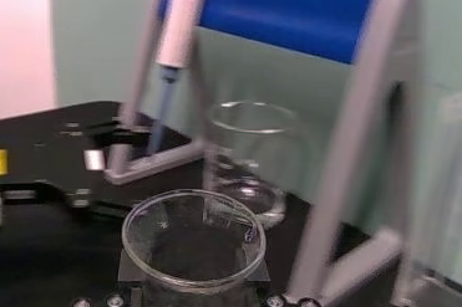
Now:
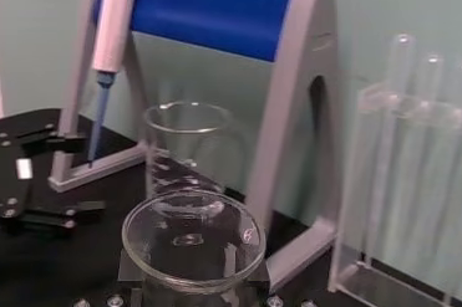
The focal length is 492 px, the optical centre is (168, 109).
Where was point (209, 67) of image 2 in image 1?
[273, 67]
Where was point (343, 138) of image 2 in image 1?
[416, 147]
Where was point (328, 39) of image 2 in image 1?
[411, 43]
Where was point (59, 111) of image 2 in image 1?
[118, 104]
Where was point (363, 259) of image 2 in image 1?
[432, 274]
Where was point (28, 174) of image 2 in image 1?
[97, 166]
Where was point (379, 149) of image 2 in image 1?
[459, 161]
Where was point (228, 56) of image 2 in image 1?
[294, 57]
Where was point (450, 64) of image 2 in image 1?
out of view
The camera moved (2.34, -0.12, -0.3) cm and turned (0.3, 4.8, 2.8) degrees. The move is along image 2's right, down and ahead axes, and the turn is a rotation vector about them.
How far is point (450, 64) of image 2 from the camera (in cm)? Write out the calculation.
Same point in image 1: out of view, so can't triangulate
Depth ≈ 33.8 cm
